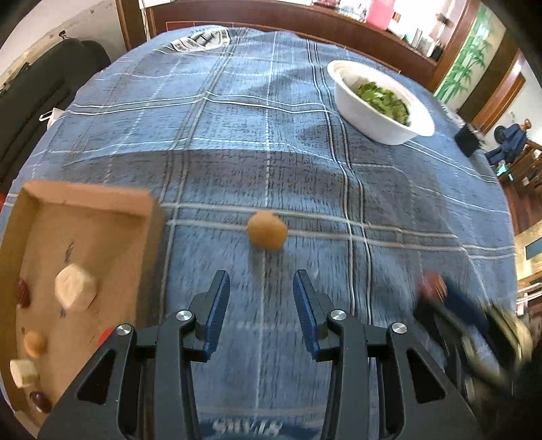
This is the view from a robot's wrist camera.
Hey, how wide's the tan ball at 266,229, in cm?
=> 2.8
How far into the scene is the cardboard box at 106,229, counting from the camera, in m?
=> 0.142
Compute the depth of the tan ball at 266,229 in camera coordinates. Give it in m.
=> 0.140
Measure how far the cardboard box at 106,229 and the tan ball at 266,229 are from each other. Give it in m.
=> 0.134
